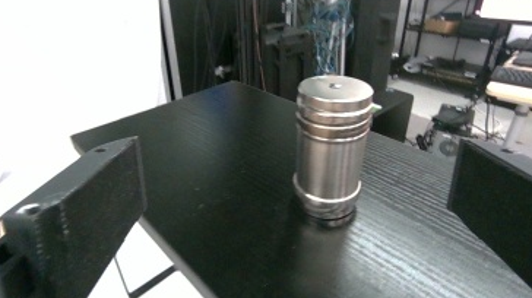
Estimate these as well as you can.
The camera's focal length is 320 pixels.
(1) What's the overall length of the shiny steel shaker canister in cm? Tell me briefly.
Solution: Roughly 8.4 cm.
(2) How much jaw opening does the shiny steel shaker canister require in cm? Tell me briefly.
Solution: Looks like 3.7 cm.
(3) How far back from the lens is the shiny steel shaker canister in cm? Tell me briefly.
Solution: The shiny steel shaker canister sits about 16.0 cm away.
